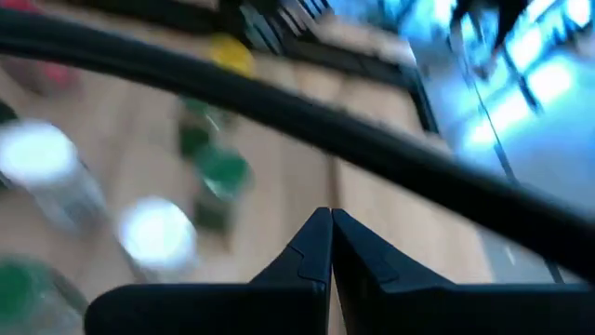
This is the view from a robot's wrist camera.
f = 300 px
- A curtain is lowered over the photo from its top edge. Which of the green-lidded jar at (x=224, y=167) or the yellow lid gets covered first?
= the yellow lid
- Suppose the yellow lid were placed in the white-lidded jar at (x=155, y=229)'s spot. Would it appear smaller in the camera image than it does now?
= no
- Turning the picture 90 degrees anticlockwise into portrait, which half would hold the white-lidded jar at (x=155, y=229), the top or bottom?
= bottom
